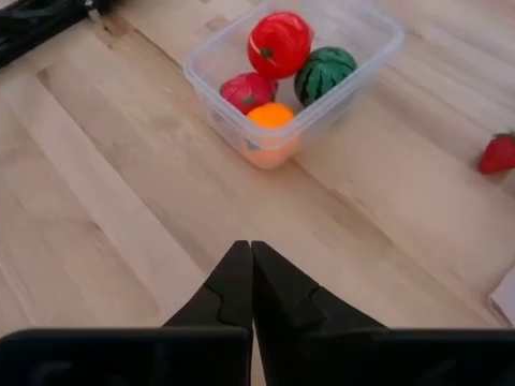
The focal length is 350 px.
[request] In the camera's view, should the gripper head right or left to get from the green melon to the dark red fruit at pixel (247, 90)?
[A] left
[B] right
[reply] [A]
[request] If a caption for this image read 'the green melon is on the left, the dark red fruit at pixel (247, 90) is on the right', would the caption contain an error?
[A] yes
[B] no
[reply] [A]
